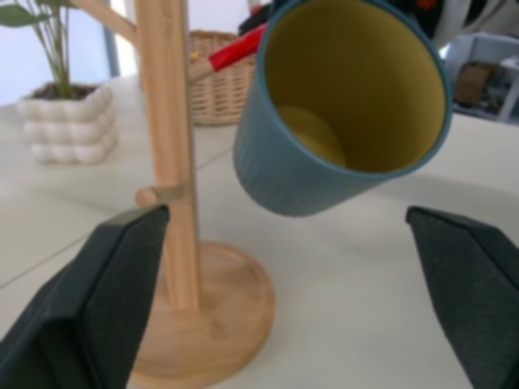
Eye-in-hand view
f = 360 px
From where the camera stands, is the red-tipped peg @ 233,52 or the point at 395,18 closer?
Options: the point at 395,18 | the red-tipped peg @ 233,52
the point at 395,18
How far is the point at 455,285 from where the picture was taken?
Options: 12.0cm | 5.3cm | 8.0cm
8.0cm
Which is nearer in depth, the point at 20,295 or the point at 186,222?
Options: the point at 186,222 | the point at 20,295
the point at 186,222
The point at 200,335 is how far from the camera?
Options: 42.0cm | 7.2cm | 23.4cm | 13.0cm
23.4cm
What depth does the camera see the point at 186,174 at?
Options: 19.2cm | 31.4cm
19.2cm
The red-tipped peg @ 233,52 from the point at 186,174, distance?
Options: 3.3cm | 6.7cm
6.7cm
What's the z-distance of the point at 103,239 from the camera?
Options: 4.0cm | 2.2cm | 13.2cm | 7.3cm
7.3cm
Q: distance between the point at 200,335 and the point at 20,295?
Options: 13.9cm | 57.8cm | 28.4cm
13.9cm
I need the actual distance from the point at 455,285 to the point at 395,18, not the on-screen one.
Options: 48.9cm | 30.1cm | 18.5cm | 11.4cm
11.4cm
